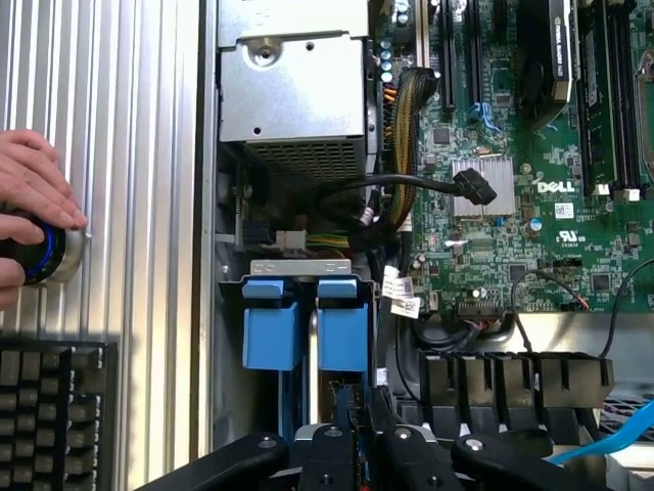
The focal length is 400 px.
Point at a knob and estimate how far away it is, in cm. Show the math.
Pixel: (53, 260)
Edges: (28, 284), (48, 224)
Size in pixels = sqrt((48 - 28)^2 + (284 - 224)^2) = 63 px
Physical size ≈ 5.2 cm
Distance from the camera = focal length * physical size / size in pixels = 400 * 5.2 / 63 = 33.0 cm
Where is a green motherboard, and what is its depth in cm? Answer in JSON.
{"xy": [573, 234], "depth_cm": 29.6}
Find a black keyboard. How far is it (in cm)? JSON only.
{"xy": [57, 386], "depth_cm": 31.2}
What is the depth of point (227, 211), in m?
0.191
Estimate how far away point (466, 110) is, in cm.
31.1
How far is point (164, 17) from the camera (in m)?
0.372
